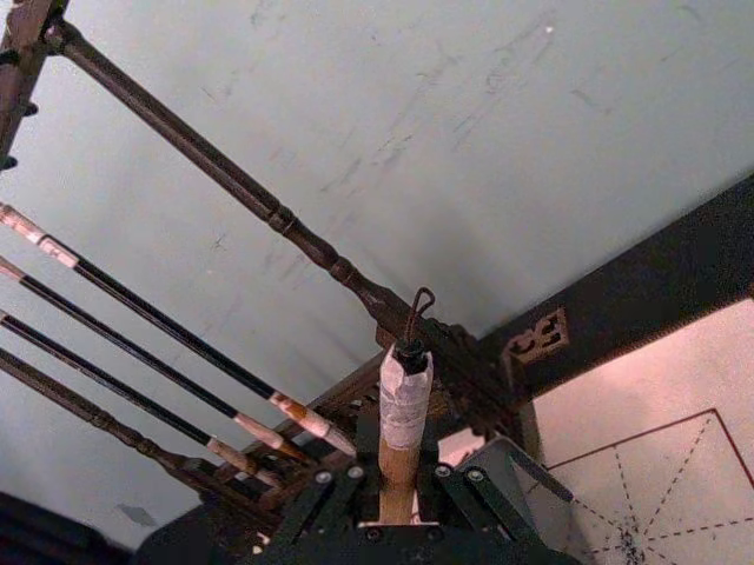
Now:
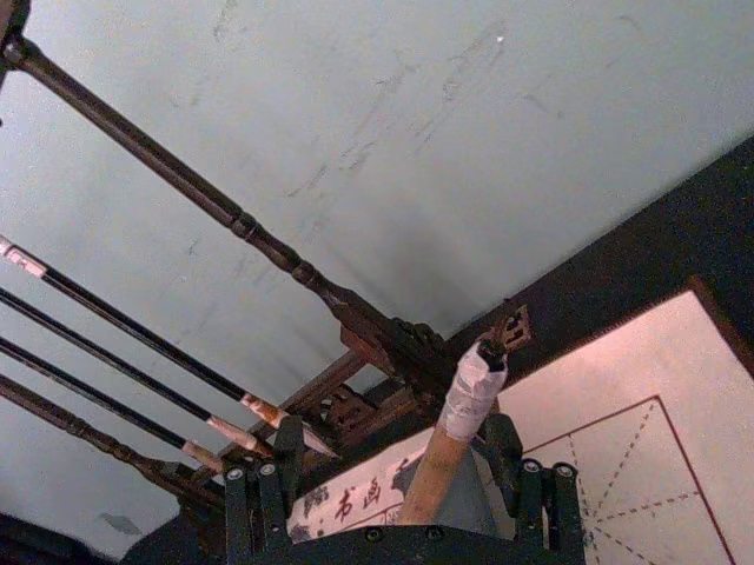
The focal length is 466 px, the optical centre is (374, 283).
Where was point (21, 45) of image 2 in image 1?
[62, 28]
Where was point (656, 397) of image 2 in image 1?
[713, 410]
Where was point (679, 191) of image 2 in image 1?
[732, 193]
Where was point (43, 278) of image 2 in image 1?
[74, 268]
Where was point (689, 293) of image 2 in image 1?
[748, 301]
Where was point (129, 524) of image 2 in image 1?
[145, 515]
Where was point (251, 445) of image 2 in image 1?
[277, 444]
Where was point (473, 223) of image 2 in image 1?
[509, 222]
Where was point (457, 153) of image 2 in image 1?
[497, 149]
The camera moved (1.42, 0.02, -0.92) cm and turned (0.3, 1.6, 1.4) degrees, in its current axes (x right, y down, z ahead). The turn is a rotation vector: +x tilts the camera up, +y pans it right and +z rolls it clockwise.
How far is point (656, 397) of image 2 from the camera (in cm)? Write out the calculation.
Same point in image 1: (713, 410)
Lens distortion: small
With the camera's turn undone = (713, 410) rotated by (-0.3, -1.6, -1.4) degrees = (697, 402)
Shift in x = 697 - 656 = 41 px
Pixels from centre = 697 - 374 = 323 px
Depth = (focal length * move right - pixels from centre * move ahead) / shift = (466 * 1.42 - 323 * (-0.92)) / 41 = (661.72 - (-297.16)) / 41 = 958.88 / 41 = 23.4 cm
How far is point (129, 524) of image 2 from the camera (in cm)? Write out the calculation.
Same point in image 1: (145, 515)
Lens distortion: small
With the camera's turn undone = (145, 515) rotated by (-0.3, -1.6, -1.4) degrees = (134, 527)
Shift in x = 134 - 129 = 5 px, too small to triangulate
Estimated depth: about 77.1 cm
